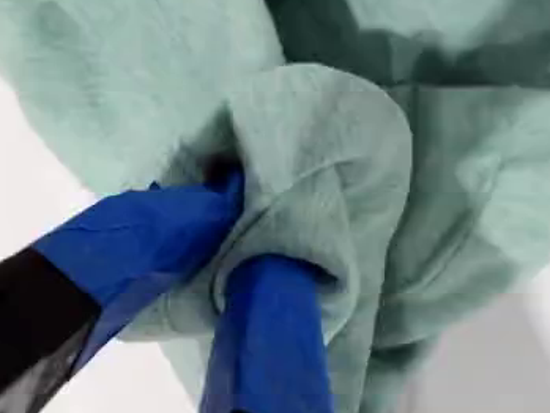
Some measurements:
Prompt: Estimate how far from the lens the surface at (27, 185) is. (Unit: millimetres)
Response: 305 millimetres

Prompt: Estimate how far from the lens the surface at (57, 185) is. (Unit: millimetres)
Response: 296 millimetres

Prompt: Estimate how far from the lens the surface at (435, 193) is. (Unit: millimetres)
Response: 174 millimetres

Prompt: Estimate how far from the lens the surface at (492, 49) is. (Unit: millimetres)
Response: 172 millimetres

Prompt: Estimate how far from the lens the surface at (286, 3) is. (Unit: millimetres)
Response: 198 millimetres

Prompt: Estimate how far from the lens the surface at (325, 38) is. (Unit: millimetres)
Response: 194 millimetres

